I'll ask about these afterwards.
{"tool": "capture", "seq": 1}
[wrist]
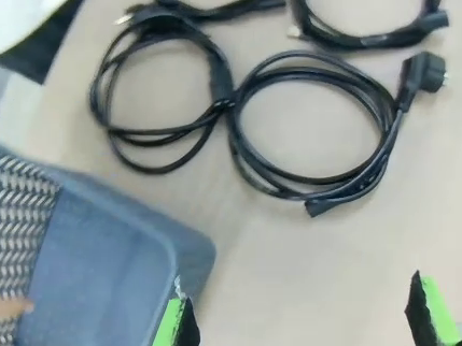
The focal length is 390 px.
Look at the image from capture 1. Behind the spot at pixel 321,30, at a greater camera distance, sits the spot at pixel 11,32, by 9.2cm.
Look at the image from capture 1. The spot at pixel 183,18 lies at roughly 39.7cm from the camera.
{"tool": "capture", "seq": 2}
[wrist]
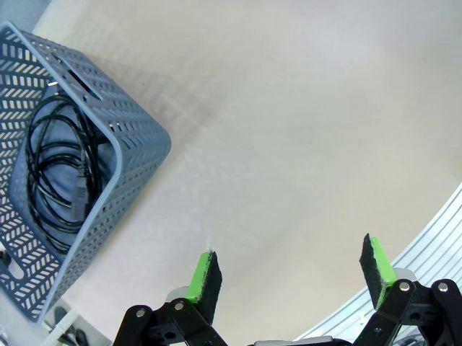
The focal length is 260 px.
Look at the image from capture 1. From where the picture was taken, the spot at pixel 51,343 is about 41.5cm away.
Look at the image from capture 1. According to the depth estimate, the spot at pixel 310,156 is 36.6cm from the camera.
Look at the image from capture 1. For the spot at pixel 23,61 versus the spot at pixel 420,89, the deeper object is the spot at pixel 23,61.
